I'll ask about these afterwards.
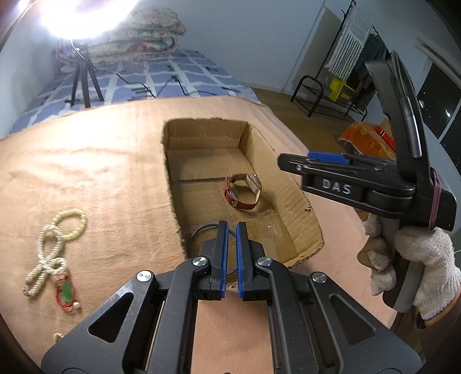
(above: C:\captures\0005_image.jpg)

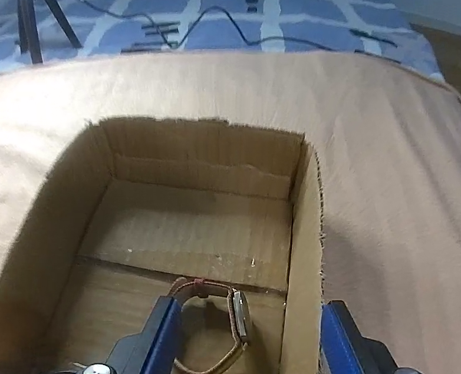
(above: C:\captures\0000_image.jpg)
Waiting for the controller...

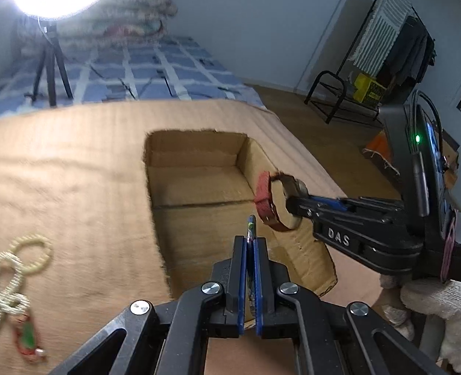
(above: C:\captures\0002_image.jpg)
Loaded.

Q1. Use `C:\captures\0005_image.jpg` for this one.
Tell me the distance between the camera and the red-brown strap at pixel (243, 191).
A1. ~29.2 centimeters

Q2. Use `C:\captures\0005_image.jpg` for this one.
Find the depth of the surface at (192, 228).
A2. ~22.6 centimeters

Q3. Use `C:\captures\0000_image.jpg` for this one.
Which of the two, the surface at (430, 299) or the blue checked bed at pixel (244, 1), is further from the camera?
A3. The blue checked bed at pixel (244, 1)

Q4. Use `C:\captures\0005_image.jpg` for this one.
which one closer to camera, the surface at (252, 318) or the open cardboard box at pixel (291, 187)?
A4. The surface at (252, 318)

